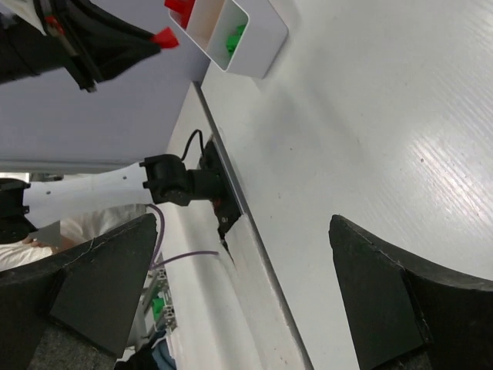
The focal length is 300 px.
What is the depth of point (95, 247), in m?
0.099
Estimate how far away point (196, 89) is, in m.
0.741
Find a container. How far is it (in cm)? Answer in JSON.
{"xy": [266, 36], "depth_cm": 44.4}
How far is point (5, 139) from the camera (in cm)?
71.7
